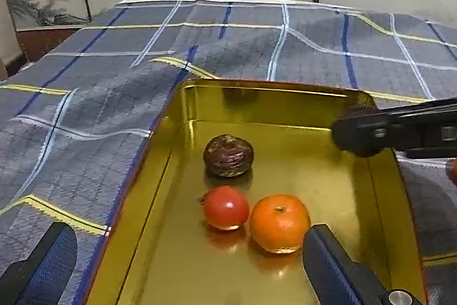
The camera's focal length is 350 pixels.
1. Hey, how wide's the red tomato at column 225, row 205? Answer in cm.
About 3.1 centimeters
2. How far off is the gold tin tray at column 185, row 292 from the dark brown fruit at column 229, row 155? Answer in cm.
About 11.0 centimeters
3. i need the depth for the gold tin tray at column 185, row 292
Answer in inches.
About 8.0 inches
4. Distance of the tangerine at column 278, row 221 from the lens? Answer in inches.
About 8.0 inches
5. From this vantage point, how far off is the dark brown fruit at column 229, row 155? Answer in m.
About 0.267 meters
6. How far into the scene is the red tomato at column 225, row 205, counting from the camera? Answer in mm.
About 224 millimeters
